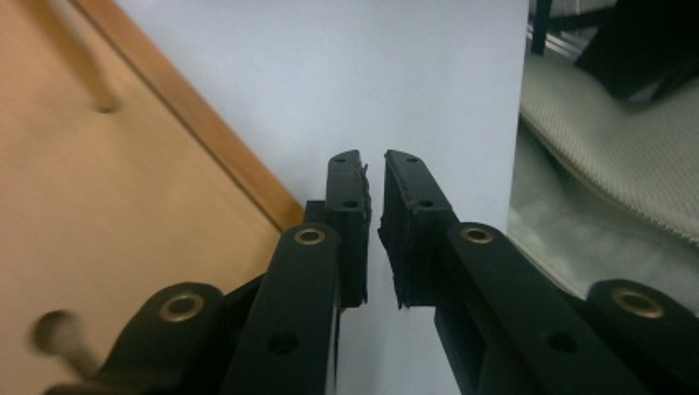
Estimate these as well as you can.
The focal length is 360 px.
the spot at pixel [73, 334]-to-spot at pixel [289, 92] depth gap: 4.6 cm
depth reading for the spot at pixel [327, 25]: 14.7 cm
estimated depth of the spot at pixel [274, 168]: 12.5 cm
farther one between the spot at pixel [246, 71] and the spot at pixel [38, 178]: the spot at pixel [246, 71]
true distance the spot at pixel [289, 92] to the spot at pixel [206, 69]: 3.0 cm
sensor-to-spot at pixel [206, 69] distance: 12.8 cm
